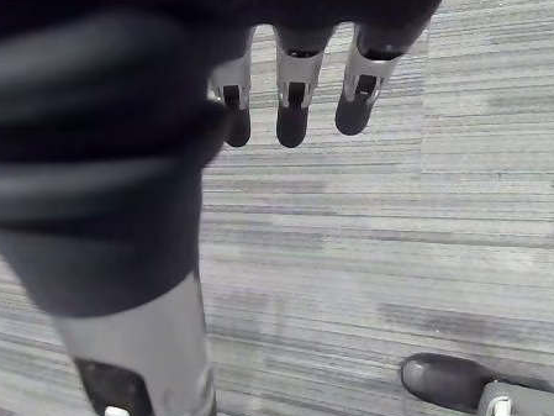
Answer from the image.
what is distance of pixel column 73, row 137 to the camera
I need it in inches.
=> 1.5 in
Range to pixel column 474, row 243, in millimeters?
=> 573 mm
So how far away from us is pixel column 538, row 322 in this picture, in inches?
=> 20.8 in
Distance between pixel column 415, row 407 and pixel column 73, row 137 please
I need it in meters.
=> 0.626 m
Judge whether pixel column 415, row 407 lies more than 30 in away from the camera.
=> No
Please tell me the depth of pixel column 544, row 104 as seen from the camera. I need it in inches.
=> 23.3 in
